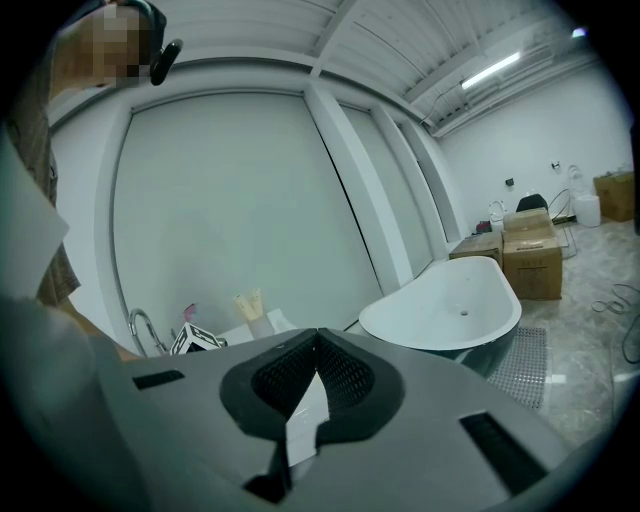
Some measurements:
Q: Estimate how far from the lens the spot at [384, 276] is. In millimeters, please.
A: About 1127mm.
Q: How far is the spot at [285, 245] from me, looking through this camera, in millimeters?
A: About 903mm.
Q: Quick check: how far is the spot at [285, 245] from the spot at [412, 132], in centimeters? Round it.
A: About 297cm.
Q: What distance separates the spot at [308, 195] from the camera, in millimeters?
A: About 1025mm.
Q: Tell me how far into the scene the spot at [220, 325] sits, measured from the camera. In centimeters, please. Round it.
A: About 67cm.
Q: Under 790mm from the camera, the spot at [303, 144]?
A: No.
